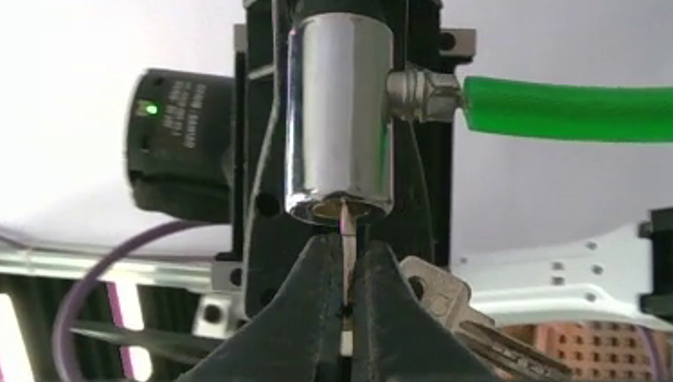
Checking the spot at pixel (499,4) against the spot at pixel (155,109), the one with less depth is the spot at pixel (155,109).
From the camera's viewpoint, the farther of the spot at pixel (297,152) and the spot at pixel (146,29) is the spot at pixel (146,29).
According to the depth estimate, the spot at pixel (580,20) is 71.5cm from the camera.
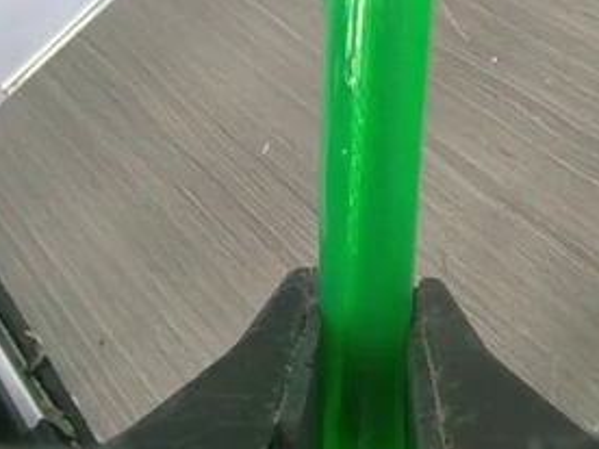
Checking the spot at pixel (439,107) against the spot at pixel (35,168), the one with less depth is the spot at pixel (439,107).
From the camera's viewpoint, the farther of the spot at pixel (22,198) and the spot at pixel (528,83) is the spot at pixel (22,198).
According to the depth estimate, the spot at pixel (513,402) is 9.1cm from the camera.
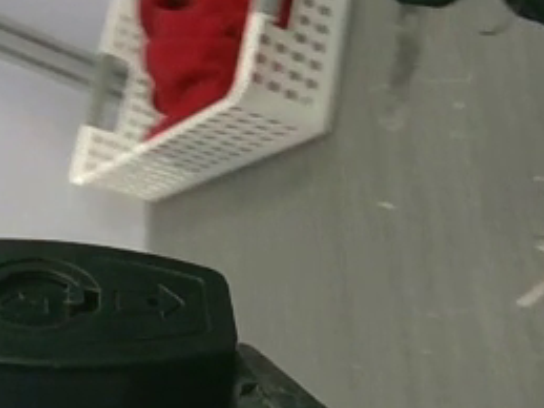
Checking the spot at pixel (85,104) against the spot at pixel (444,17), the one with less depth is the spot at pixel (444,17).
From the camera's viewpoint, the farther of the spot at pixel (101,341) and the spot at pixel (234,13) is the spot at pixel (234,13).
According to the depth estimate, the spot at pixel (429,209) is 56.9cm from the camera.
